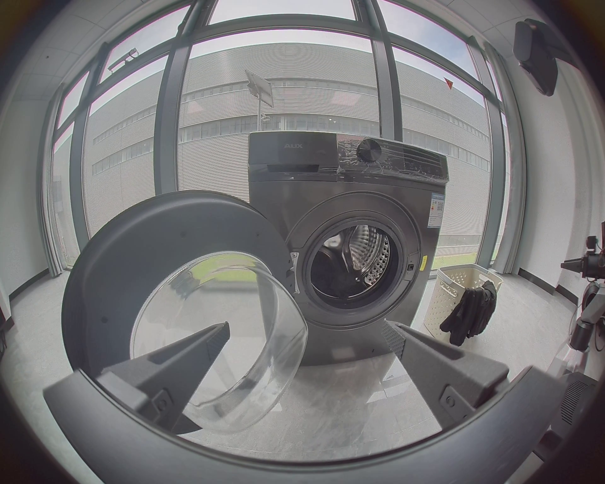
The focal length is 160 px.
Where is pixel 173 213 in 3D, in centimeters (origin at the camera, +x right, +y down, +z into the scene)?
(-14.5, -3.2, 15.4)

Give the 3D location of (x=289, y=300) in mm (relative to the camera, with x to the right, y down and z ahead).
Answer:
(-24, 109, 289)

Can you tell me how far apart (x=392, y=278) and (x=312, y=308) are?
11.39 inches

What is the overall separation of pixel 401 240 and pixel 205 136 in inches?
50.01

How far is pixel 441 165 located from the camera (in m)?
0.382

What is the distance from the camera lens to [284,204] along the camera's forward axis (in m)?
0.396

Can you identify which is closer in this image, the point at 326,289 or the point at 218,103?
the point at 326,289

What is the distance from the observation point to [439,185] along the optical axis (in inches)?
15.70

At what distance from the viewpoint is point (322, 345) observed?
1.815ft

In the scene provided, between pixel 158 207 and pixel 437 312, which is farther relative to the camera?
pixel 437 312

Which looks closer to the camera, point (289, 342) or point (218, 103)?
point (289, 342)

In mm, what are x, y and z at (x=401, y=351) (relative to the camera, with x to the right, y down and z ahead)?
(54, 60, 69)

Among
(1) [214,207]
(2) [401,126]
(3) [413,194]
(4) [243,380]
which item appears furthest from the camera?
(2) [401,126]

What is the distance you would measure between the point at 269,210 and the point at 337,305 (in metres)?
0.378

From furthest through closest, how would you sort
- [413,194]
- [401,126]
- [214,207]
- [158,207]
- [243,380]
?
[401,126] → [413,194] → [243,380] → [214,207] → [158,207]

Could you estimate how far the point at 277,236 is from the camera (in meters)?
0.332

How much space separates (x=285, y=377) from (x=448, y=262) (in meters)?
1.833

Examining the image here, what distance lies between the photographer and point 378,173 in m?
0.379

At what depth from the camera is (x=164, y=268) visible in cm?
15.3

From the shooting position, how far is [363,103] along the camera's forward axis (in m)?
0.880

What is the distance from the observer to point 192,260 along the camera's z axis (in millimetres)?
184

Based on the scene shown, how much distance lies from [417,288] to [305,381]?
570 millimetres

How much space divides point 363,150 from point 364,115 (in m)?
0.878
